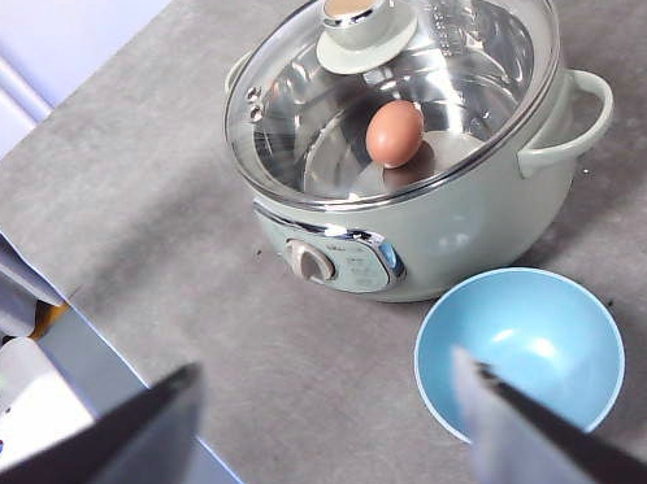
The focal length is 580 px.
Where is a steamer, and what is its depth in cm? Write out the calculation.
Location: (454, 232)
Edges: (260, 223), (559, 41)
Span in the image = sqrt((559 - 260)**2 + (223 - 41)**2) = 350 px
Physical span ~ 22.8 cm
Depth = focal length * physical span / span in the image = 580 * 22.8 / 350 = 37.8 cm
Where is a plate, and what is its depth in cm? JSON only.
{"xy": [520, 347], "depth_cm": 39.9}
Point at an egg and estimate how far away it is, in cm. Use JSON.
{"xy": [395, 131], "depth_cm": 44.9}
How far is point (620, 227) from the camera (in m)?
0.434
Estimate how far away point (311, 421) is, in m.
0.436
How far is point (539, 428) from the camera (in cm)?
9.8
